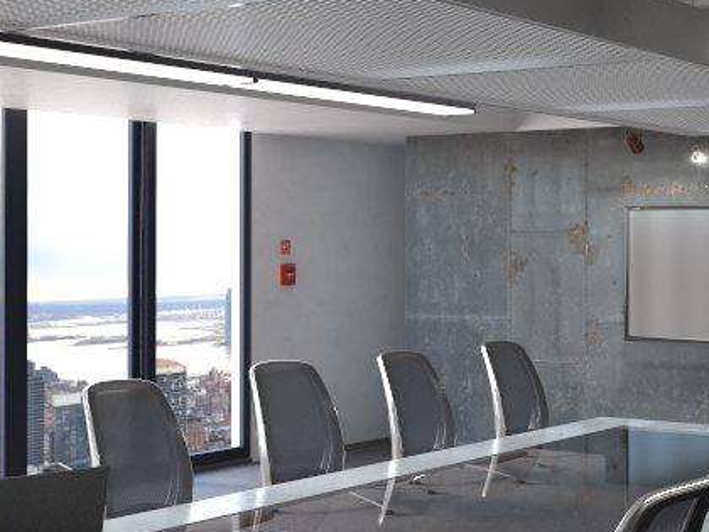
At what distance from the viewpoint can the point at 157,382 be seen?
10861 millimetres

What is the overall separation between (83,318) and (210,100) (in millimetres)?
2196

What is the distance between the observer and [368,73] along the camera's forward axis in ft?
18.1

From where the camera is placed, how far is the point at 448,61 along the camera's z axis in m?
5.14

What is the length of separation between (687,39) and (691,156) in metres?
5.59

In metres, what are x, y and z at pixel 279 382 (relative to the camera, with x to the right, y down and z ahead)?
(-0.33, 0.51, 6.59)

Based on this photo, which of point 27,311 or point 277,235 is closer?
point 27,311

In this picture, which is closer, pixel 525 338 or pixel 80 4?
pixel 80 4

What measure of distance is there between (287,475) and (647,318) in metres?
4.64

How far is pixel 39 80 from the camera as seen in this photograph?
7.88 meters

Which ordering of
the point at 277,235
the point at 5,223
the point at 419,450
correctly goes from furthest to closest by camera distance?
the point at 277,235 > the point at 5,223 > the point at 419,450

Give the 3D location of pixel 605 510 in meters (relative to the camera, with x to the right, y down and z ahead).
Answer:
(0.88, 0.86, 5.26)

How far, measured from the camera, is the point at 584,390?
10.9 m

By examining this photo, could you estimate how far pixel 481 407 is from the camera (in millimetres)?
11416

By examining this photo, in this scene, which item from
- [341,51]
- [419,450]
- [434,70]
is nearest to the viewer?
[341,51]

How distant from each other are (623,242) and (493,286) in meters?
1.14

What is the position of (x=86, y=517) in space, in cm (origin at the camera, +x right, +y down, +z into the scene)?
(-78, 74, 445)

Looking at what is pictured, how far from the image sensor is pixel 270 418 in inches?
255

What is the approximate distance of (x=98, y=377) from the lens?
10.5 metres

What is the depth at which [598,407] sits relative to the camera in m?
10.8

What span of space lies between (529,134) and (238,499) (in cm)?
616

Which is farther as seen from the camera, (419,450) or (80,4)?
(419,450)

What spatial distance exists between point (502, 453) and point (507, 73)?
1982 mm
